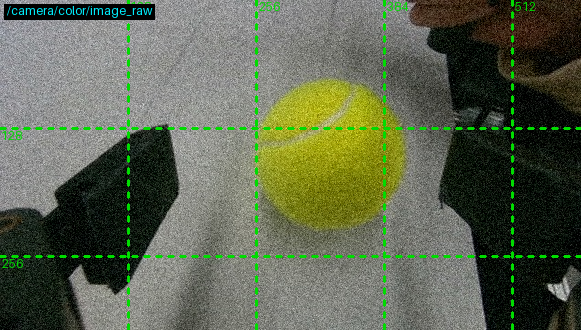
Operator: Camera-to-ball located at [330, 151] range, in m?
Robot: 0.109 m
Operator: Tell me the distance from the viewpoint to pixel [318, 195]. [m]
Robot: 0.113 m
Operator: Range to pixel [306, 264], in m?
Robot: 0.145 m
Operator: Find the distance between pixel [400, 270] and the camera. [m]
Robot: 0.155 m
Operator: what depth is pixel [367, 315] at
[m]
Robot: 0.139 m
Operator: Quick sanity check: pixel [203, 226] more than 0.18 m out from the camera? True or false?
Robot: false
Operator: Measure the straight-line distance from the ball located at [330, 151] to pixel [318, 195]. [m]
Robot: 0.017 m
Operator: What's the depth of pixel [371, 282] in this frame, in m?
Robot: 0.148 m
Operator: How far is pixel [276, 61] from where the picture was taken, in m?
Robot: 0.212 m
